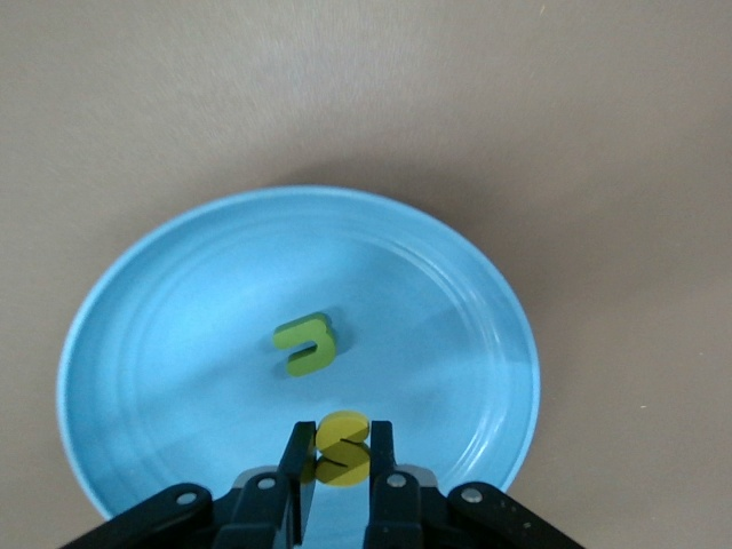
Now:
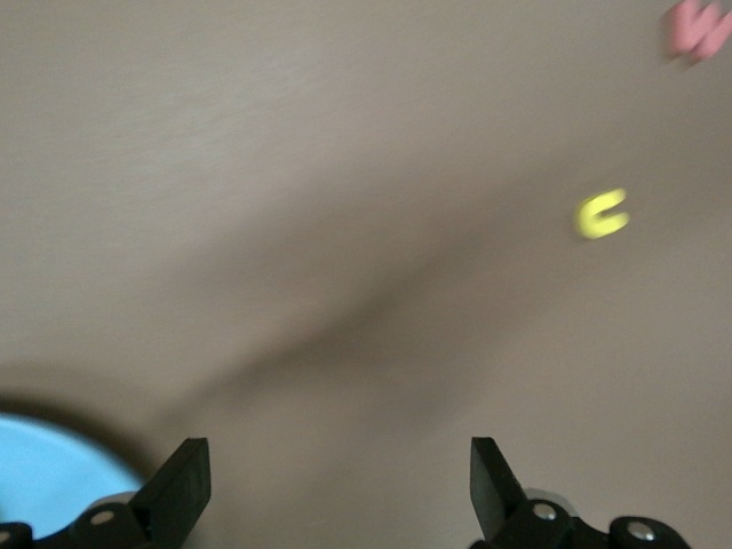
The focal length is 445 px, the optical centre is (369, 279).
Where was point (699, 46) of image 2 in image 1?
out of view
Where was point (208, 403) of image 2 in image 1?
[588, 239]
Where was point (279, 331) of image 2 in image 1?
[693, 155]
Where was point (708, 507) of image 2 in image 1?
out of view
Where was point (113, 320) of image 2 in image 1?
[515, 113]
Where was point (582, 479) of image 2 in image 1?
out of view
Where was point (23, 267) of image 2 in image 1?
[433, 21]
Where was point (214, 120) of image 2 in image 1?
out of view
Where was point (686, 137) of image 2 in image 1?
out of view
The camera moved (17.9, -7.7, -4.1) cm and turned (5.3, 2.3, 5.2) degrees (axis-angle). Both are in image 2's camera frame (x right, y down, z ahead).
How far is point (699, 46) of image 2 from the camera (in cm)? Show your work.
Same point in image 1: out of view, so can't triangulate
Estimated depth: about 24.3 cm
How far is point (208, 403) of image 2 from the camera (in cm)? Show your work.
Same point in image 1: (588, 239)
Lens distortion: small
Without the rotation = (588, 239) rotated by (-5.3, -2.3, -5.2) degrees = (562, 262)
Disparity in x = 562 - 208 = 354 px
Pixels from centre = 562 - 369 = 193 px
Depth = (focal length * move right - pixels from centre * move ahead) / disparity = (445 * 17.9 - 193 * (-4.1)) / 354 = (7965.5 - (-791.3)) / 354 = 8756.8 / 354 = 24.7 cm
